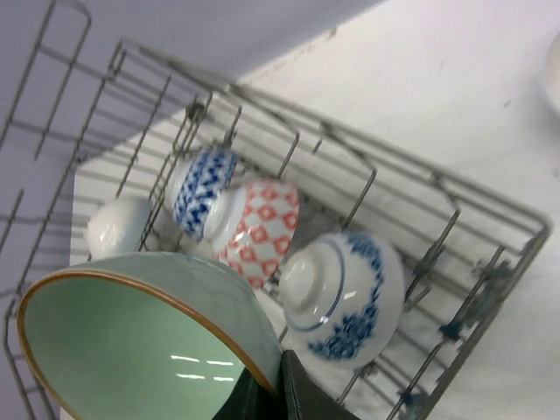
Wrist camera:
less depth (the point at 42,188 vs the point at 178,110)	The point at 178,110
viewer distance to the point at 73,238	714 millimeters
the point at 461,66 distance from lens	347 millimeters
measured depth of the point at 216,360	167 millimeters
distant one of the point at 479,359, the point at 343,149	The point at 343,149
3D distance between the point at 479,359 and the point at 178,110	539 millimeters
3D dist the point at 461,66 to the point at 73,238	752 millimeters
